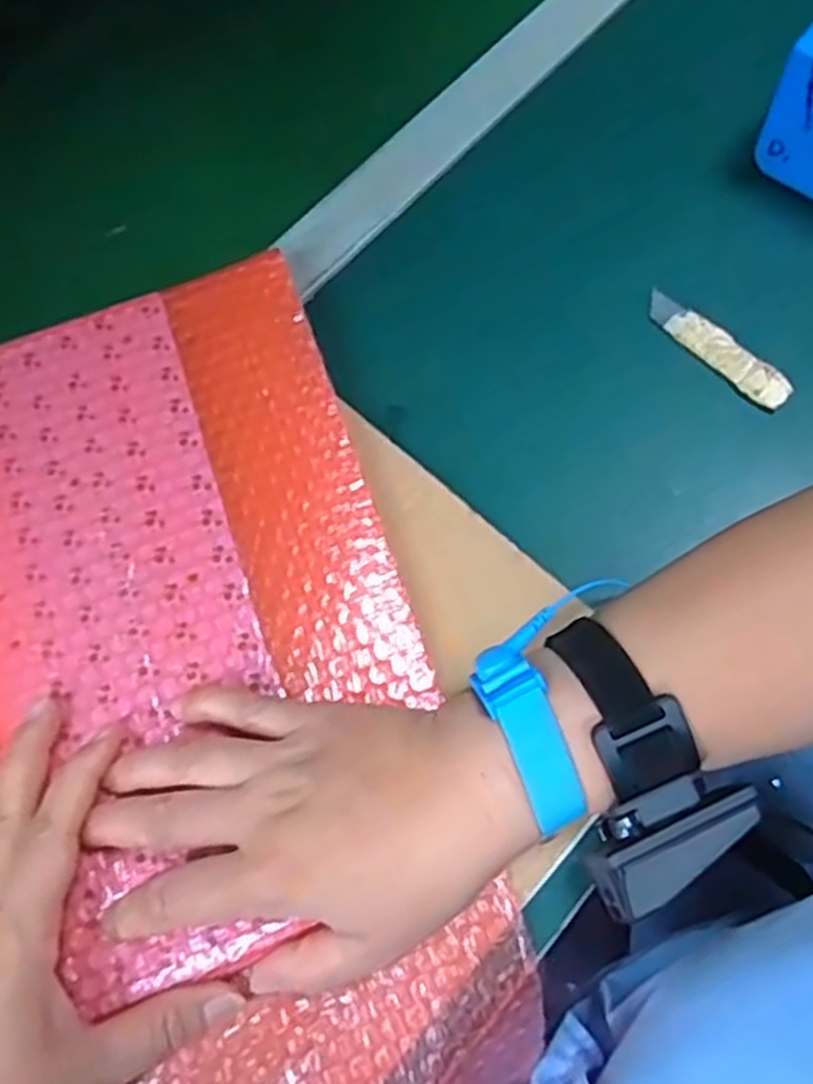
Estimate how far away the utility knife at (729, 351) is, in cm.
44.3
